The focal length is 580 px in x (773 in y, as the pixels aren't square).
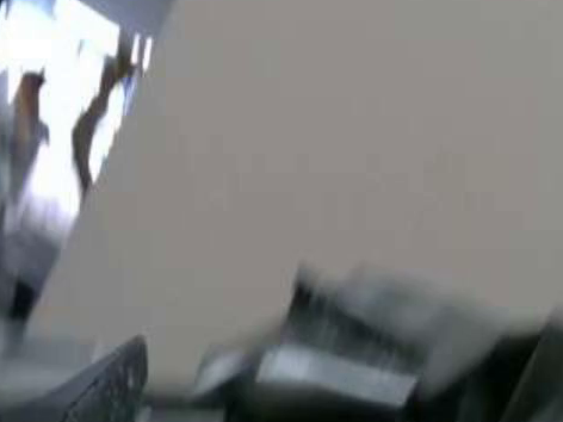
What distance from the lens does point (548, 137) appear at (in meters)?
0.41

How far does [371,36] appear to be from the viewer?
0.55 m

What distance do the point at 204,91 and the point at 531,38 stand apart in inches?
13.38

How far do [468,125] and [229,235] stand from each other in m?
0.23

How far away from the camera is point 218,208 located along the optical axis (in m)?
0.57

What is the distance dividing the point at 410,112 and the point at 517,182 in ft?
0.36

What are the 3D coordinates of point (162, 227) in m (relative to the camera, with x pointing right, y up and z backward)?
(-0.118, -0.014, -0.604)

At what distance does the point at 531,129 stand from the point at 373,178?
0.419 feet

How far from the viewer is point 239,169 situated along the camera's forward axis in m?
0.57

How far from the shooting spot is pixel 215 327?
0.52m

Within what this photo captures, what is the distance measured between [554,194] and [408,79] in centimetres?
15.8

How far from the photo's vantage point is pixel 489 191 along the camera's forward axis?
421 mm

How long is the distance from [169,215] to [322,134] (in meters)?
0.17

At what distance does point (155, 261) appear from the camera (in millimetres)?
589

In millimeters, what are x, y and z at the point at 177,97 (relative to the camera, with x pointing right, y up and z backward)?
(-113, 93, -670)

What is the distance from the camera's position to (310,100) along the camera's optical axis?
1.829 feet

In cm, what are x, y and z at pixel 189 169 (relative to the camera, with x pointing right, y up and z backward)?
(-9.3, 3.0, -61.4)

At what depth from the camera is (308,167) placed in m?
0.53
